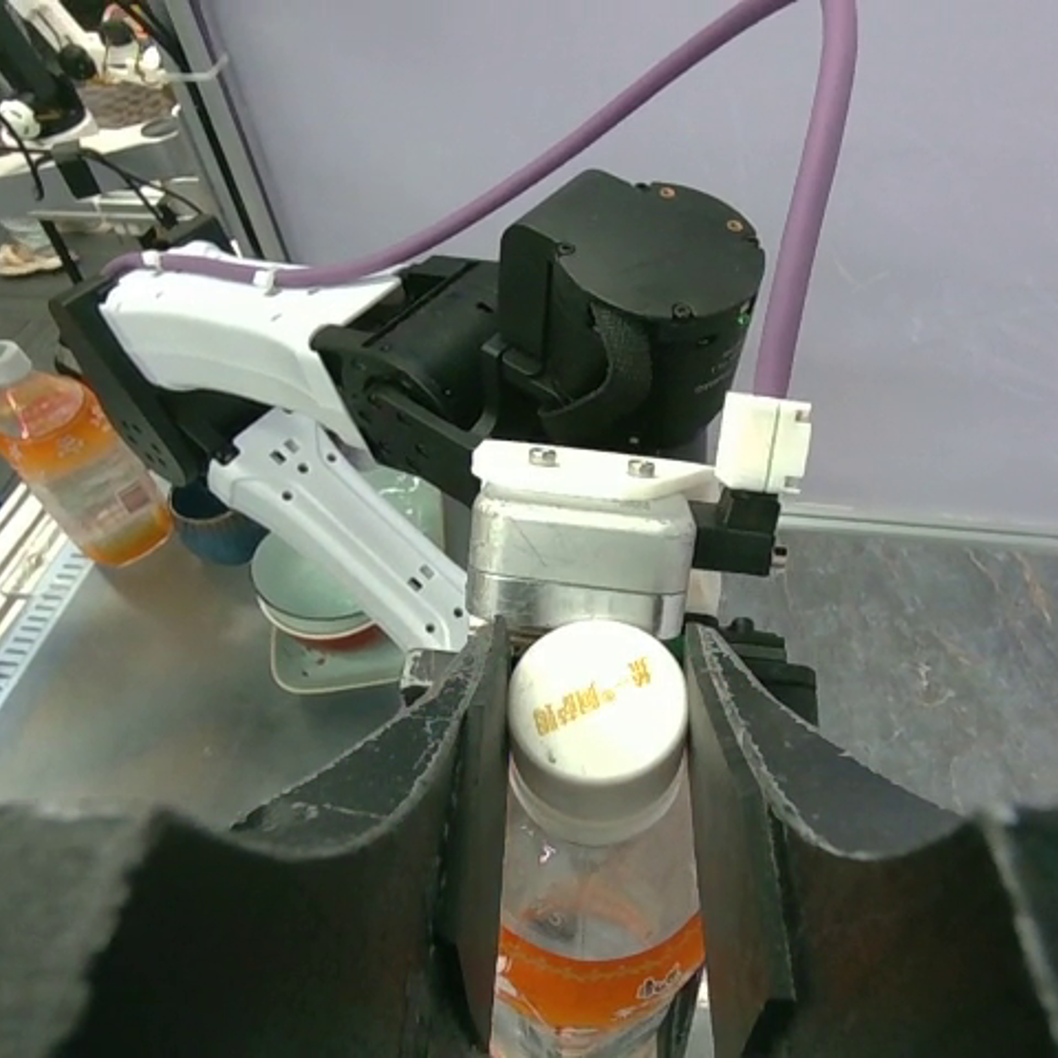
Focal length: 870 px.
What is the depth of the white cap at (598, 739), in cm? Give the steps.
Physical size ≈ 3.4 cm
Opposite edges: (598, 620), (598, 843)
Apparent size = 843 − 620 = 223 px
Distance = focal length × physical size / apparent size = 870 × 3.4 / 223 = 13.3 cm
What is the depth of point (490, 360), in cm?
27.4
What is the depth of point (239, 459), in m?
0.466
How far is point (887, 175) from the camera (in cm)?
57.3
